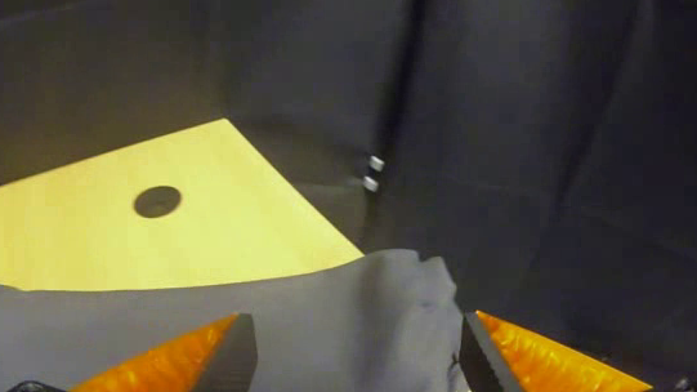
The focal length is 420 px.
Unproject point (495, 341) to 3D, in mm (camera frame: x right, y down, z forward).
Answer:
(48, 56, 124)

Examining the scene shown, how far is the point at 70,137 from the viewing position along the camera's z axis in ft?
1.436

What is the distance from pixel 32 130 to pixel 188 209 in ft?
0.807

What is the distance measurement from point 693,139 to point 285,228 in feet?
1.765

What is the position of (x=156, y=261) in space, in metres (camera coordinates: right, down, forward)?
(-0.169, 0.070, 0.335)

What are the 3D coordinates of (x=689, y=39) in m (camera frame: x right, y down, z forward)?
(0.450, -0.212, 0.365)

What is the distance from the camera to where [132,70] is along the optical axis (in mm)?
428

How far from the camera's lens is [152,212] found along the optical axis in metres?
0.389

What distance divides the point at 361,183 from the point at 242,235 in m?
0.434

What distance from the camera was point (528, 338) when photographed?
122 mm

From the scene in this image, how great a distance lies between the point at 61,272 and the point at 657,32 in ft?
2.457

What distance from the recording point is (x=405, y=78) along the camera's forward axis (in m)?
0.643

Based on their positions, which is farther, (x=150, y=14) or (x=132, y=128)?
(x=132, y=128)

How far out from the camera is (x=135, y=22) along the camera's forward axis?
385mm

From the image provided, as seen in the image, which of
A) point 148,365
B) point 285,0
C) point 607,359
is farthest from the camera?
point 607,359

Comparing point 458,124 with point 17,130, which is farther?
point 458,124

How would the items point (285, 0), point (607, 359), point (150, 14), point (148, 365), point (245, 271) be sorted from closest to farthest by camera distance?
1. point (148, 365)
2. point (245, 271)
3. point (150, 14)
4. point (285, 0)
5. point (607, 359)

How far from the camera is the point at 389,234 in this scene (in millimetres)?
793

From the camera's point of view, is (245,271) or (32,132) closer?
(245,271)

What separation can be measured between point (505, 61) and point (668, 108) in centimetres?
25.3

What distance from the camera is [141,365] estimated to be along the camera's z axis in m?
0.108

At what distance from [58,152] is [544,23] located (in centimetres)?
68.6

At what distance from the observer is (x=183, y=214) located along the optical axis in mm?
391
